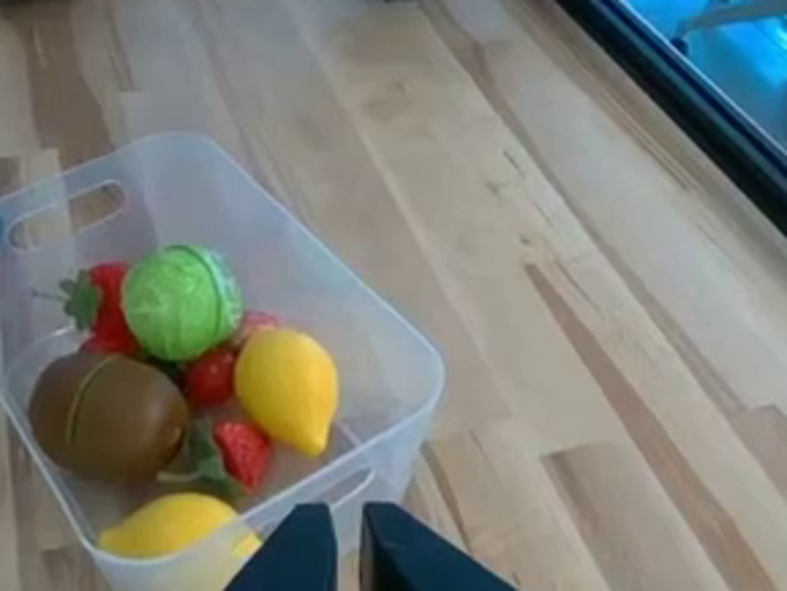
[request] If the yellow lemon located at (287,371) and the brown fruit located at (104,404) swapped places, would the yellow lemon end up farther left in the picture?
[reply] Yes
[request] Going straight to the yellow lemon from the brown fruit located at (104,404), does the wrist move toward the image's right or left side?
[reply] Right
